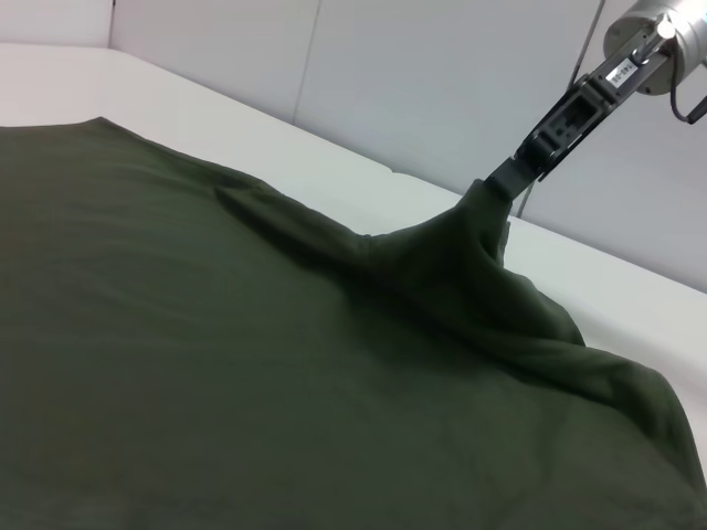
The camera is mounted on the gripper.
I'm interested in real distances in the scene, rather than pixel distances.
distance the spot at 275,462 to the spot at 276,366	0.089 meters.
the spot at 212,56 rearward offset from the spot at 407,221	0.326 meters.
depth reading for the spot at 276,366	0.434 meters.
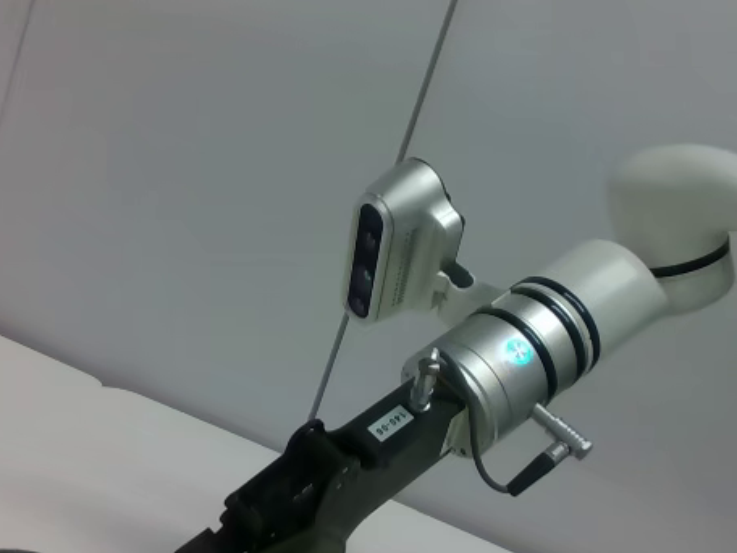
distance the spot at 422,283 to the spot at 404,523	0.277 meters.
the spot at 353,361 rearward offset from the spot at 160,482	0.170 meters.
depth reading for the spot at 404,523	0.783 meters.
